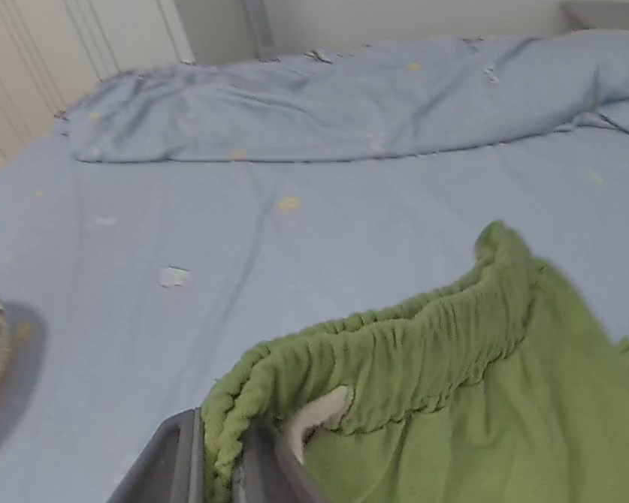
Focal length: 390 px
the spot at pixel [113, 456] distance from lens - 31.4 cm.
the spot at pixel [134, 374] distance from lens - 37.9 cm.
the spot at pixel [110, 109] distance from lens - 86.2 cm.
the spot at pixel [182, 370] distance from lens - 38.0 cm.
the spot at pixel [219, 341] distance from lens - 40.3 cm.
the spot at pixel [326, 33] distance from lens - 144.9 cm.
